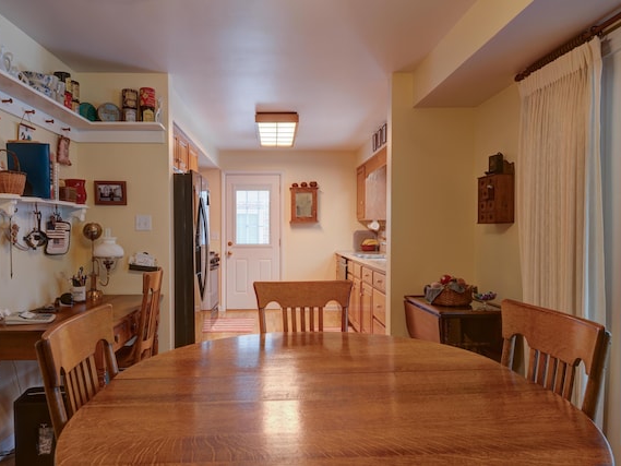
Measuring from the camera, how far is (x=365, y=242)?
5.27 metres

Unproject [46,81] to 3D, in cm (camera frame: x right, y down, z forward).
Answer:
(-150, -86, 214)

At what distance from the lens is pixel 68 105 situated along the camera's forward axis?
2349 millimetres

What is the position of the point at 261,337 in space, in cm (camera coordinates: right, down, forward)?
(-20, 42, 153)

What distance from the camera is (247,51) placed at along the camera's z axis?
2.46m

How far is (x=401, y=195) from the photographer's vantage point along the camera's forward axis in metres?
2.93

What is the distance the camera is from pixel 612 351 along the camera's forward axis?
1793 mm

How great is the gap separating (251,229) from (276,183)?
2.49 ft

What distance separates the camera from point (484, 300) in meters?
2.61

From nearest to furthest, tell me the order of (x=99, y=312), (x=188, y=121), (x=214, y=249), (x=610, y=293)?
1. (x=99, y=312)
2. (x=610, y=293)
3. (x=188, y=121)
4. (x=214, y=249)

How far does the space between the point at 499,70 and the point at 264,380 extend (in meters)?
2.20

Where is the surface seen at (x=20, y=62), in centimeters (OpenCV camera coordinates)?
(-167, -98, 216)

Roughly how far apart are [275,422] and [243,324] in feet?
13.3

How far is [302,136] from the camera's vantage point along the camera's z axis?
187 inches

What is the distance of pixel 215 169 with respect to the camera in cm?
550

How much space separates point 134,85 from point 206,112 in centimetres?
101

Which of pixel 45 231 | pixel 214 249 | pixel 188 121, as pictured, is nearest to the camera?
pixel 45 231

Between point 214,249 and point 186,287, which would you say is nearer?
point 186,287

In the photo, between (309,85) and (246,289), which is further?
(246,289)

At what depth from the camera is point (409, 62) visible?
107 inches

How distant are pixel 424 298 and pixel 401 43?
1.73 metres

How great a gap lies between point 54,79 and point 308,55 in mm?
1541

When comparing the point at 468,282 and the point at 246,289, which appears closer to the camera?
the point at 468,282
